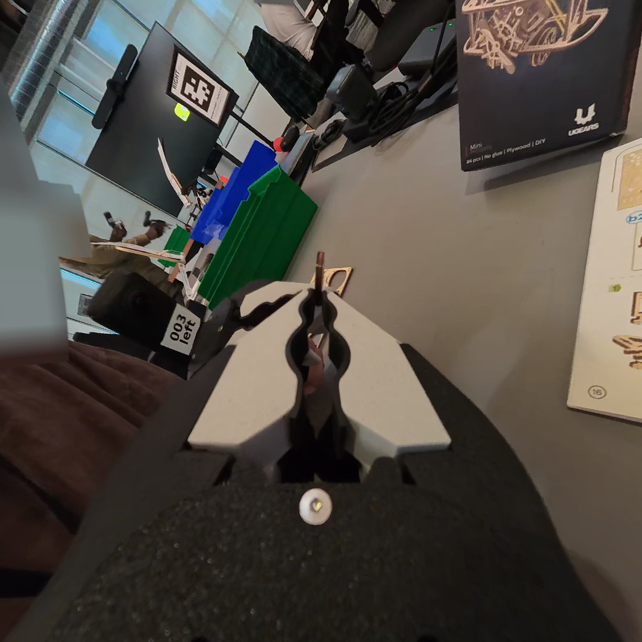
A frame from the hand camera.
Query: What distance is the surface at (199,12) from the camera at?
Result: About 4.082 meters
Query: Find out if the surface at (239,111) is farther than 3 meters from the camera
Answer yes or no.
Result: Yes
Query: How much distance separates the camera from the green bin at (257,236)?
Result: About 0.475 meters
Query: Please tell me whether the surface at (226,242) or the flat wooden offcut at (335,279) is farther from the camera.
Result: The surface at (226,242)
Query: What is the depth value of the surface at (274,481)?
Result: About 0.245 meters
Query: how far away is the surface at (456,396) from the camera in this shot
Result: About 0.076 meters
Query: distance from camera to the surface at (617,343)?
Result: About 0.132 meters
Query: Looking at this photo, what's the depth of the surface at (259,99)?
Result: About 4.726 meters
